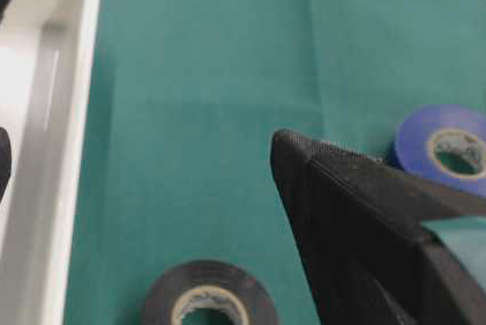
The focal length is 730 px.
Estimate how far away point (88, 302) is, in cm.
38.4
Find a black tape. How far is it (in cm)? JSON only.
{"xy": [195, 285], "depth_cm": 37.2}
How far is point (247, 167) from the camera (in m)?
0.44
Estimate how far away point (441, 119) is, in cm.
44.8
